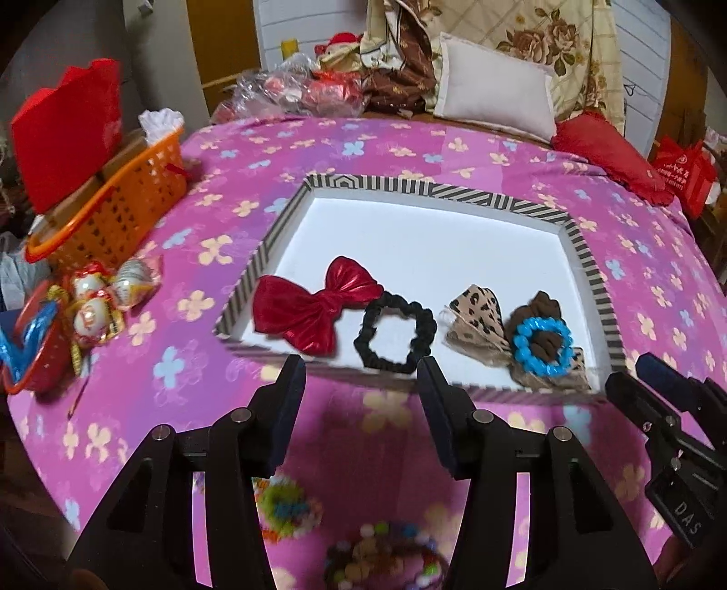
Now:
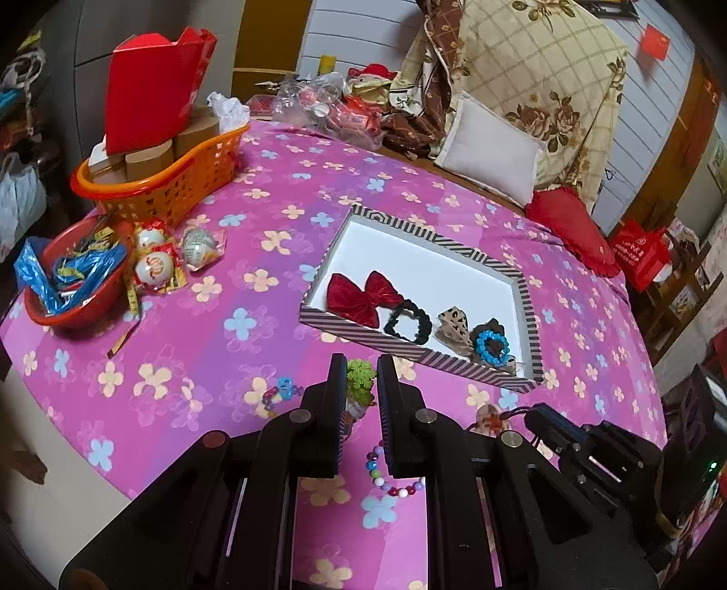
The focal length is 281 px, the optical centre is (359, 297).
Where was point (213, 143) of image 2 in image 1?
[140, 162]
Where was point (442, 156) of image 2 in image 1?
[440, 105]
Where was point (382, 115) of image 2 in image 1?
[361, 80]
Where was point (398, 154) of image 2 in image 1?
[389, 115]
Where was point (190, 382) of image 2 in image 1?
[124, 444]
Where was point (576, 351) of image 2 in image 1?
[658, 314]
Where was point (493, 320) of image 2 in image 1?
[541, 295]
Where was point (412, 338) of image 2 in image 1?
[401, 356]
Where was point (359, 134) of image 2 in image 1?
[337, 106]
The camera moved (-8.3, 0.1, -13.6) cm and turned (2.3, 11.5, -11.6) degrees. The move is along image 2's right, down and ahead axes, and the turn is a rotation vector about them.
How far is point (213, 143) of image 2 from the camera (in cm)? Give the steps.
Match in image 1: (140, 162)
Lens distortion: too large to triangulate
Depth ≈ 34.5 cm
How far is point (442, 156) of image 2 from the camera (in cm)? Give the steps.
Match in image 1: (440, 105)
Lens distortion: too large to triangulate
Depth ≈ 86.9 cm
